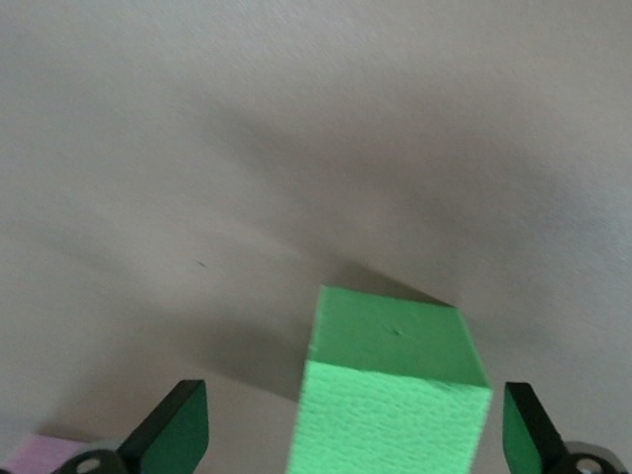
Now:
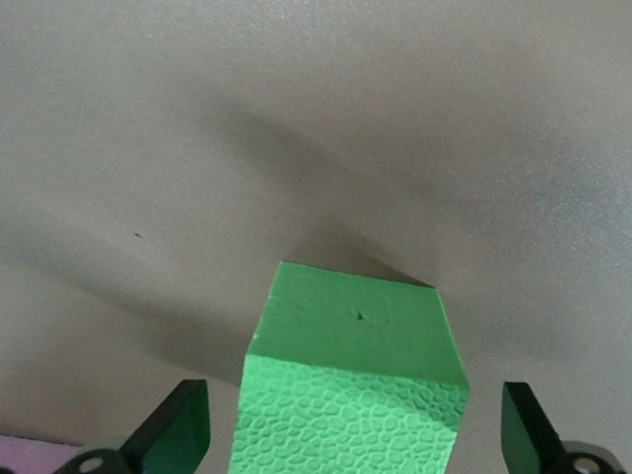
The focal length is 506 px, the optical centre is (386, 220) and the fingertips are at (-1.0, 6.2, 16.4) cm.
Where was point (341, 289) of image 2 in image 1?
[377, 309]
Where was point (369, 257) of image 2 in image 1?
[399, 282]
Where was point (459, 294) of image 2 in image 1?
[478, 314]
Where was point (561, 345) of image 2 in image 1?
[568, 358]
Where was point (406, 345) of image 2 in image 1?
[436, 355]
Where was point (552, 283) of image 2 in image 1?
[559, 303]
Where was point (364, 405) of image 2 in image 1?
[403, 404]
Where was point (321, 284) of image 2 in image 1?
[360, 305]
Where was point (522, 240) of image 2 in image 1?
[531, 265]
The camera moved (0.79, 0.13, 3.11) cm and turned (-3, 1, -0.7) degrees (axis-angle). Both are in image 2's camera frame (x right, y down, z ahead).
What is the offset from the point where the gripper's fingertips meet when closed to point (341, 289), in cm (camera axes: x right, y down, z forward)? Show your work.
In image 1: (377, 309)
Lens distortion: small
Without the rotation = (377, 309) rotated by (3, -1, 0.7) degrees = (367, 282)
Disparity in x = 367 - 341 = 26 px
Pixels from centre = 367 - 386 = -19 px
Depth = (focal length * move right - pixels from centre * move ahead) / disparity = (506 * 0.79 - (-19) * 3.11) / 26 = (399.74 - (-59.09)) / 26 = 458.83 / 26 = 17.6 cm
Right of the camera = (x - centre x) * depth / focal length = (341 - 386) * 17.6 / 506 = -1.6 cm
Down from the camera = (y - centre y) * depth / focal length = (289 - 220) * 17.6 / 506 = 2.4 cm
From the fingertips = (right, down, depth) - fingertips = (-1.6, 2.4, 17.6) - (-1.0, 6.2, 16.4) = (-0.6, -3.8, 1.2) cm
Would the fingertips close on that exact spot? no
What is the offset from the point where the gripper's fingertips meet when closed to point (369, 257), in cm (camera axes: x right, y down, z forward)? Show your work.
In image 1: (399, 282)
Lens distortion: small
Without the rotation = (399, 282) rotated by (3, -1, 0.7) degrees = (390, 255)
Disparity in x = 390 - 369 = 21 px
Pixels from centre = 390 - 386 = 4 px
Depth = (focal length * move right - pixels from centre * move ahead) / disparity = (506 * 0.79 - 4 * 3.11) / 21 = (399.74 - 12.44) / 21 = 387.3 / 21 = 18.4 cm
Right of the camera = (x - centre x) * depth / focal length = (369 - 386) * 18.4 / 506 = -0.6 cm
Down from the camera = (y - centre y) * depth / focal length = (257 - 220) * 18.4 / 506 = 1.3 cm
From the fingertips = (right, down, depth) - fingertips = (-0.6, 1.3, 18.4) - (-1.0, 6.2, 16.4) = (0.4, -4.9, 2.0) cm
Would the fingertips close on that exact spot? no
